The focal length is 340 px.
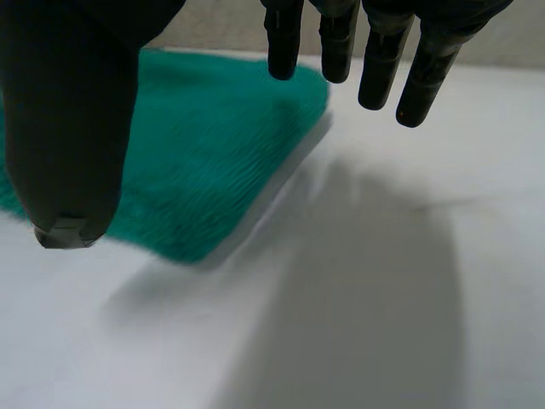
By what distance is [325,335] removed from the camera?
0.371ft

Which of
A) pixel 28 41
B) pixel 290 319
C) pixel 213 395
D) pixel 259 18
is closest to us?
pixel 28 41

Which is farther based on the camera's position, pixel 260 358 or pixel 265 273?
pixel 265 273

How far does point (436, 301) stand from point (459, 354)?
0.022 m

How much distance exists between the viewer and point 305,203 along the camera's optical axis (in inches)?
7.19

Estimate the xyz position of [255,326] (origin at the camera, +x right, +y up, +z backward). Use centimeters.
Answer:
(-0.5, -4.3, -11.6)

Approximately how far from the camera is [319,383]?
9.9 centimetres

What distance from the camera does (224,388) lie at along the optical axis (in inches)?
3.85

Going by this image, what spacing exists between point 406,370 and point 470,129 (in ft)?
0.790

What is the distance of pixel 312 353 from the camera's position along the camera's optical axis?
4.23 inches

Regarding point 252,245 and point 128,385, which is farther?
point 252,245

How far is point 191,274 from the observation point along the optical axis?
139 millimetres

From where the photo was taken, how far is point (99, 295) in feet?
0.433

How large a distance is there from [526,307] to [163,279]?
13.9 cm

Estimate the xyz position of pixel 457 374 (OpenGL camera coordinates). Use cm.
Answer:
(5.7, -5.3, -10.1)

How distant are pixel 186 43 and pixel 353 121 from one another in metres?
0.609

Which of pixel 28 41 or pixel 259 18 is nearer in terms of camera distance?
pixel 28 41

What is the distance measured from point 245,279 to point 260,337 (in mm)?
28

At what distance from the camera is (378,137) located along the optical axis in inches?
10.31

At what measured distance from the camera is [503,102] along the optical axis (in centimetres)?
34.9

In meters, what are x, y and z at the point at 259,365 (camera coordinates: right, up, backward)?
(-0.003, -0.051, -0.104)

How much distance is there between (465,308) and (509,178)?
0.405 feet

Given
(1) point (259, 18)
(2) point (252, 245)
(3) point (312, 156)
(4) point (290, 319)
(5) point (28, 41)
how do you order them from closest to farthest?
1. (5) point (28, 41)
2. (4) point (290, 319)
3. (2) point (252, 245)
4. (3) point (312, 156)
5. (1) point (259, 18)
